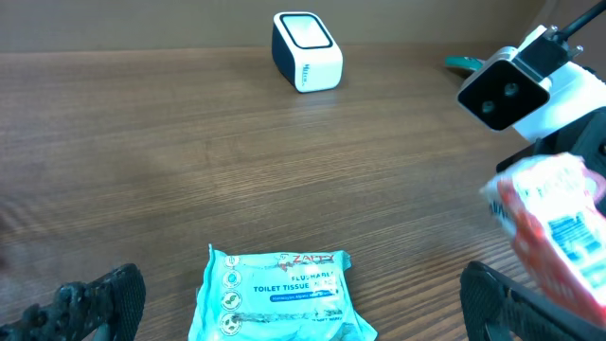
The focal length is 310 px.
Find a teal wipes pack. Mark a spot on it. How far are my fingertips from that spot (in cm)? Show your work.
Where the fingertips would meet: at (300, 280), depth ≈ 9.5 cm
Teal wipes pack: at (275, 295), depth ≈ 22.0 cm
Ahead = object depth - fingertip depth = 22.0 - 9.5 = 12.5 cm
Right of the fingertips ≈ -2.0 cm
Down from the fingertips ≈ 5.5 cm
Total distance = sqrt(ahead^2 + right^2 + down^2) = sqrt(12.5^2 + (-2.0)^2 + 5.5^2) = 13.8 cm
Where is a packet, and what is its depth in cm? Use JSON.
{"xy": [543, 194], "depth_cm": 10.2}
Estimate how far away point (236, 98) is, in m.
0.462
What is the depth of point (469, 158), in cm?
42.9
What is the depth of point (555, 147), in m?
0.169
